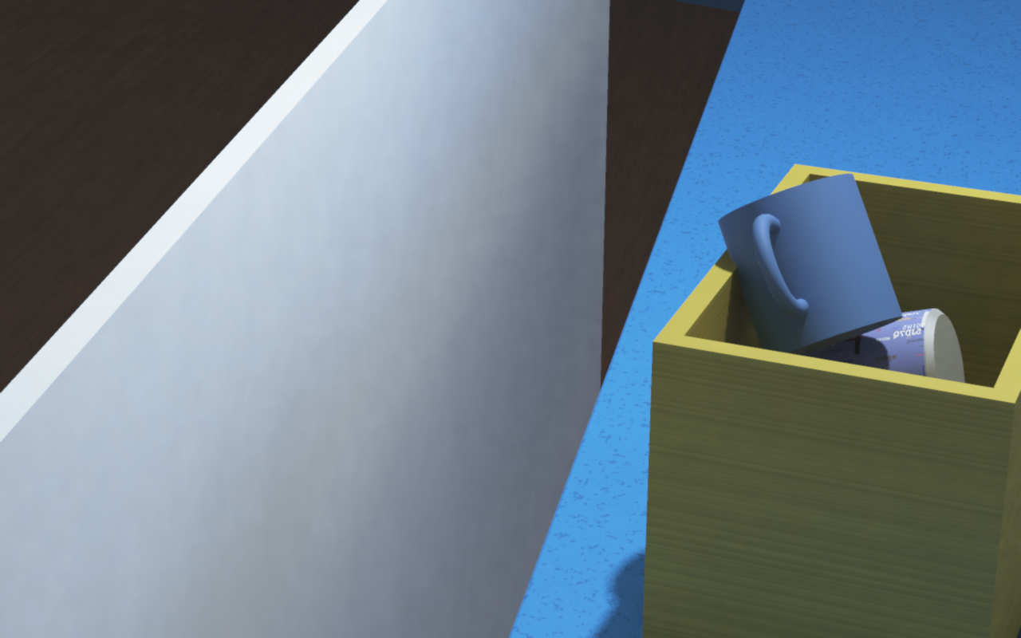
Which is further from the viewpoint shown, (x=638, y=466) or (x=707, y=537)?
(x=638, y=466)

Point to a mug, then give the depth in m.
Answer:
[810, 266], 1.302 m

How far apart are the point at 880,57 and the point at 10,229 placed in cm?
223.3

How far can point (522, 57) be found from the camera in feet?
7.330

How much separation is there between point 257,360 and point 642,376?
1.252 ft

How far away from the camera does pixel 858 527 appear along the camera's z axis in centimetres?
123.7

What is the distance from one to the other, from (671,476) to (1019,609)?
0.834 feet

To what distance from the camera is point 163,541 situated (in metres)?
1.273

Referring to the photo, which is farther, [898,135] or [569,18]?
[569,18]

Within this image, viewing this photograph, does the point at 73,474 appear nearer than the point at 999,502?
Yes

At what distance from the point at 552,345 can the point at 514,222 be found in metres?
0.334

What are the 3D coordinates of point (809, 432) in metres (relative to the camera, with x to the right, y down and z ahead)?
(0.164, 0.062, 1.226)

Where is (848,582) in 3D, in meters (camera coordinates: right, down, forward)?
(0.189, 0.148, 1.253)

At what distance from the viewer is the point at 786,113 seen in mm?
2244

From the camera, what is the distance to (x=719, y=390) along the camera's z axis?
1236mm

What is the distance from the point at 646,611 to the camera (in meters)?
1.312

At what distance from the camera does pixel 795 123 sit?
2219mm

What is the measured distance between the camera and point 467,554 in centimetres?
218.1
